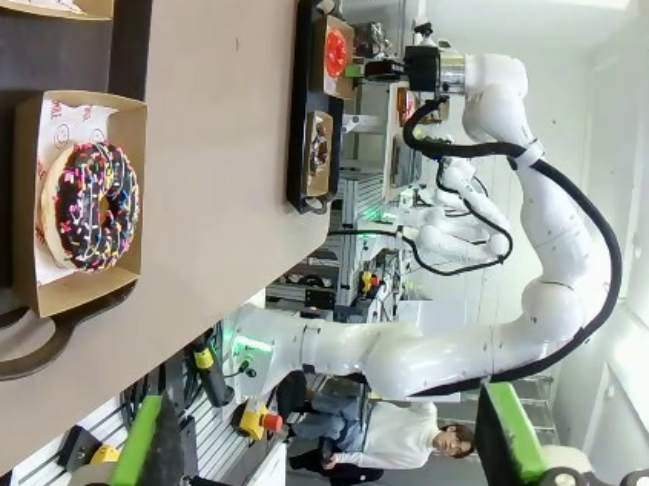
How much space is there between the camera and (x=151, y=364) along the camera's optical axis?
21.19 inches

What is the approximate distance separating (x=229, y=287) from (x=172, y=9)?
368 mm

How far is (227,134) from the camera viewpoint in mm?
666

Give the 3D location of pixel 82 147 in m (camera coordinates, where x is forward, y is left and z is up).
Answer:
(0.351, 0.165, 0.064)

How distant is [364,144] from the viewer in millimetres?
2963

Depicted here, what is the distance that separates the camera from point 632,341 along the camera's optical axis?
12.045ft

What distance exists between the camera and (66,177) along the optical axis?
336mm

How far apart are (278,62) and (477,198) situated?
6.693 ft

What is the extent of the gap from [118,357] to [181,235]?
0.156 metres

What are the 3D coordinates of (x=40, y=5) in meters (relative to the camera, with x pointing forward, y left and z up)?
(0.303, 0.183, 0.152)

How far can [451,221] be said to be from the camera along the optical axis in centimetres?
291.4

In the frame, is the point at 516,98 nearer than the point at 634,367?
Yes

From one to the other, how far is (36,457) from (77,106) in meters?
0.428

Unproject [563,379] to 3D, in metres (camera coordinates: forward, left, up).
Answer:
(5.262, -2.461, -1.424)

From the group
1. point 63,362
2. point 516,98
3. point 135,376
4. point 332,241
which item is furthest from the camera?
point 332,241

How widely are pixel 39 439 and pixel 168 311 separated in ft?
0.716

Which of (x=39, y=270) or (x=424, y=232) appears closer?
(x=39, y=270)

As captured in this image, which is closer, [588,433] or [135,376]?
[135,376]

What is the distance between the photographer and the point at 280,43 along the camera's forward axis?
0.804m

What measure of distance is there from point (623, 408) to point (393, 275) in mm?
2210

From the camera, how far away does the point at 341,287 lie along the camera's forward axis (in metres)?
2.686

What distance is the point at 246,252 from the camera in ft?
2.526

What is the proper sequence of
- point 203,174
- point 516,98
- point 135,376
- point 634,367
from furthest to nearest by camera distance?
point 634,367 → point 516,98 → point 203,174 → point 135,376
